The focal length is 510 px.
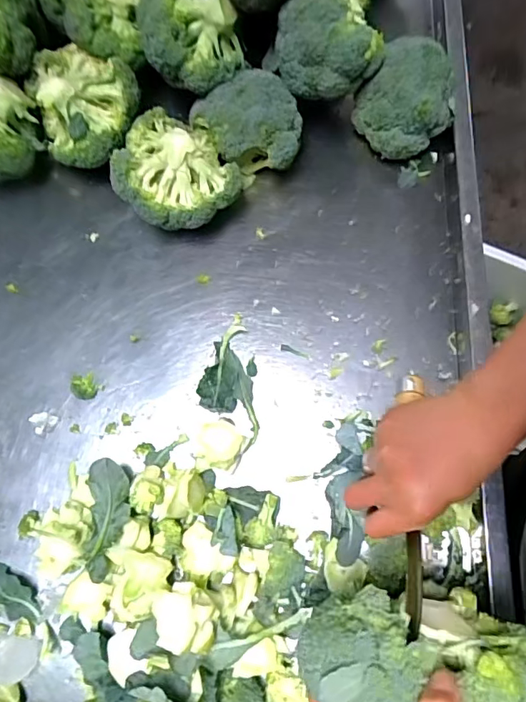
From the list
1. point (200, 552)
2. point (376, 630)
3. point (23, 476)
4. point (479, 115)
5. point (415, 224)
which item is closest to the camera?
point (376, 630)

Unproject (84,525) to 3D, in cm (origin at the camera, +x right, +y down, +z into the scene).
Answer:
(-16.0, 15.6, 45.5)

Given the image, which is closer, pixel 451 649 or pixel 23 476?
pixel 451 649

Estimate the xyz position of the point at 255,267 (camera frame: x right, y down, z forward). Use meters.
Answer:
(-0.008, -0.095, 0.574)

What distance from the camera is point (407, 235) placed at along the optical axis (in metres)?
0.581

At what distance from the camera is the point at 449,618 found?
0.345 meters

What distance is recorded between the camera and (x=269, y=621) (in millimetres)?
451

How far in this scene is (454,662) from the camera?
0.315 metres

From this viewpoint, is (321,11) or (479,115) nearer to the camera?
(321,11)

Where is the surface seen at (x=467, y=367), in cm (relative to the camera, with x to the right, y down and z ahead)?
(21.5, 1.7, 53.4)

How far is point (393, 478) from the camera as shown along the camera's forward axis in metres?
0.355

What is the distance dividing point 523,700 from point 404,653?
2.78 inches

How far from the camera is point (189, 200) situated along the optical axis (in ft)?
1.733

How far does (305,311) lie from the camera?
22.02 inches

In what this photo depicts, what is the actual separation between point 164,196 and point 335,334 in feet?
0.768

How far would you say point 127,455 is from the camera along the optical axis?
0.522 meters

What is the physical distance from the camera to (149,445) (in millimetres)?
522

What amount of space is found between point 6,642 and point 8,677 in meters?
0.029

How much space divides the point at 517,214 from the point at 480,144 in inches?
8.84

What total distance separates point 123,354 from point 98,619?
25.6 cm

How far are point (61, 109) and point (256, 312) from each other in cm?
30.0

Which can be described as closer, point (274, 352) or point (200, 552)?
point (200, 552)

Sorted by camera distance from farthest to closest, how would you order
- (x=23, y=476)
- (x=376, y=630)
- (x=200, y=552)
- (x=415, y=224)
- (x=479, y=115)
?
1. (x=479, y=115)
2. (x=415, y=224)
3. (x=23, y=476)
4. (x=200, y=552)
5. (x=376, y=630)
